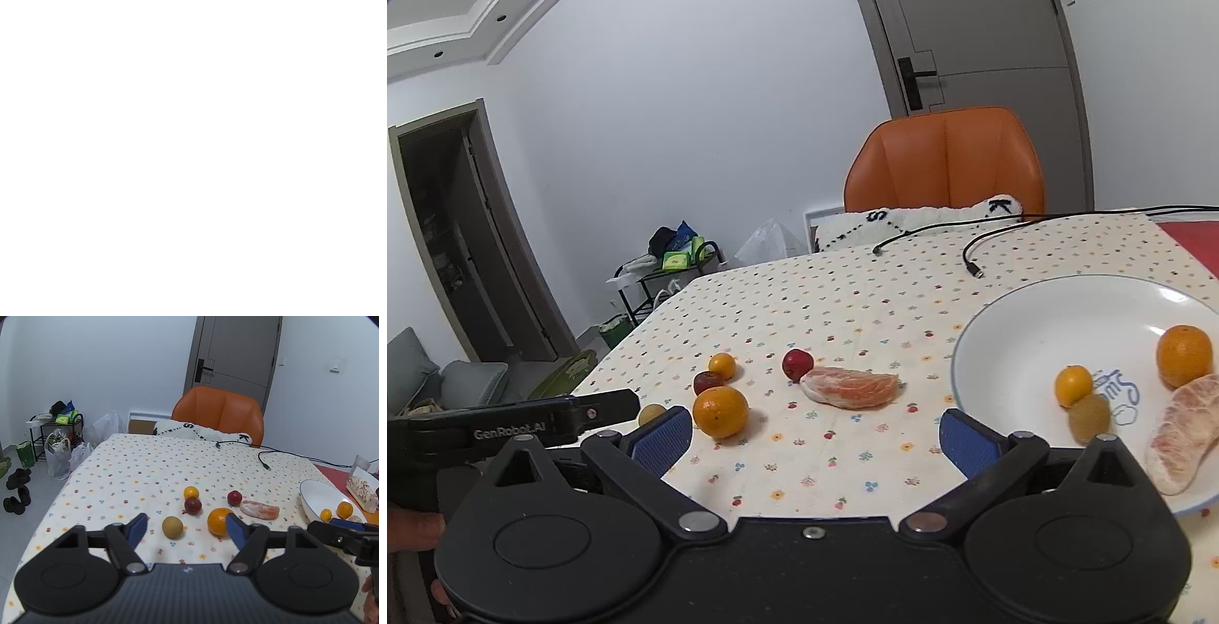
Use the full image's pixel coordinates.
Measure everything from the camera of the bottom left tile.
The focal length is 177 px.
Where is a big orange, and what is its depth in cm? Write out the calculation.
Pixel: (219, 521)
Endpoints: (214, 535), (222, 507)
Span in the image = sqrt((222 - 214)**2 + (535 - 507)**2) = 29 px
Actual span ~ 3.8 cm
Depth = focal length * actual span / span in the image = 177 * 3.8 / 29 = 23.2 cm
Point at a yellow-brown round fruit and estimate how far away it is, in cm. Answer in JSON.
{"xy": [172, 526], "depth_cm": 20.3}
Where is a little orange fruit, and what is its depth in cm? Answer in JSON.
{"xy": [191, 493], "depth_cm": 27.1}
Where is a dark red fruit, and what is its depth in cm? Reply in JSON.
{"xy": [193, 505], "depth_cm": 24.6}
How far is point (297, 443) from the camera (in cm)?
122.1
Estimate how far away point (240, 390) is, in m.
1.58
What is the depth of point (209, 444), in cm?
52.2
